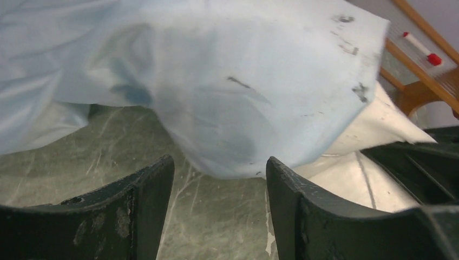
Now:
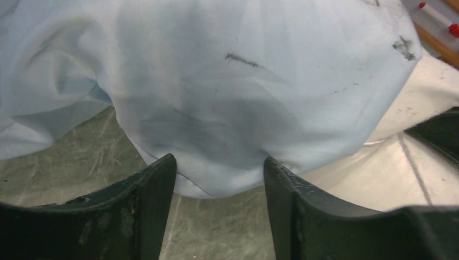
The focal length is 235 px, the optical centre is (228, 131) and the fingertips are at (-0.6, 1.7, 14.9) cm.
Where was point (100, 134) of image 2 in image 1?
[99, 134]
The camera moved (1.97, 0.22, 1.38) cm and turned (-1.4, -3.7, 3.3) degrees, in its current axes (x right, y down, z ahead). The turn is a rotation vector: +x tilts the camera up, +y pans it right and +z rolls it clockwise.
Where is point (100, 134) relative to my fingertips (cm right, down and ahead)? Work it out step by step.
Same point in image 1: (99, 134)
Lens distortion: small
Without the rotation = (99, 134) rotated by (1.4, 3.7, -3.3) degrees = (118, 135)
Disparity in x = 118 - 100 = 18 px
Pixels from centre = 118 - 228 = -110 px
Depth = (focal length * move right - pixels from centre * move ahead) / disparity = (235 * 1.97 - (-110) * 1.38) / 18 = (462.95 - (-151.8)) / 18 = 614.75 / 18 = 34.2 cm
Right of the camera: about -18.8 cm
Down from the camera: about 0.4 cm
Offset = (right, down, depth) - fingertips = (-18.8, 0.4, 34.2) - (-0.6, 1.7, 14.9) = (-18.2, -1.3, 19.3) cm
Between the fingers? no
